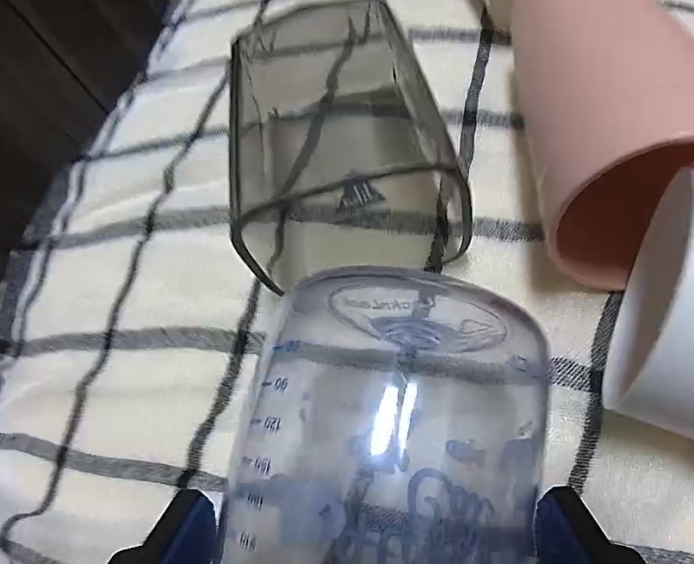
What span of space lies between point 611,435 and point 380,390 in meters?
0.09

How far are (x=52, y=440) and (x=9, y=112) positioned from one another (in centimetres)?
56.2

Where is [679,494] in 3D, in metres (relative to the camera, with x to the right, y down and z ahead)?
(0.098, 0.060, 0.124)

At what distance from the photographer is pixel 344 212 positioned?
193 millimetres

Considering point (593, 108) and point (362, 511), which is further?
point (593, 108)

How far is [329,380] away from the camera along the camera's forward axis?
0.314ft

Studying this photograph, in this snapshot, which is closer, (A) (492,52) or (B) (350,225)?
(B) (350,225)

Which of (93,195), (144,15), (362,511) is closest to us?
(362,511)

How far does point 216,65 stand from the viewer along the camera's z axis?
0.26 metres

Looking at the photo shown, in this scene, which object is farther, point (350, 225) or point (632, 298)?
point (350, 225)

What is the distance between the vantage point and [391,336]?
0.10 meters

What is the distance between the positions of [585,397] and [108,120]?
263 mm

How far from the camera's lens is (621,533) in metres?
0.12

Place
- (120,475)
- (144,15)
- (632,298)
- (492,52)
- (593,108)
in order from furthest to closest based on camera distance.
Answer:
(144,15)
(492,52)
(120,475)
(632,298)
(593,108)

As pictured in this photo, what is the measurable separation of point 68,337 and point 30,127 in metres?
0.55

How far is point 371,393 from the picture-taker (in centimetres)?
9.2

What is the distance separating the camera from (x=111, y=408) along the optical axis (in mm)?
185

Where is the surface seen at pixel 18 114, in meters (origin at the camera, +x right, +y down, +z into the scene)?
(-0.424, -0.232, 0.570)

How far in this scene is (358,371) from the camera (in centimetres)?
9.5

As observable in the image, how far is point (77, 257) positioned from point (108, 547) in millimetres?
129

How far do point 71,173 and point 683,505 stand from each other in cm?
30.2

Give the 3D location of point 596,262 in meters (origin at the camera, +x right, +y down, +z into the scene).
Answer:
(0.077, -0.008, 0.153)

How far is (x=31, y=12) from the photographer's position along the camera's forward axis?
1.787 feet
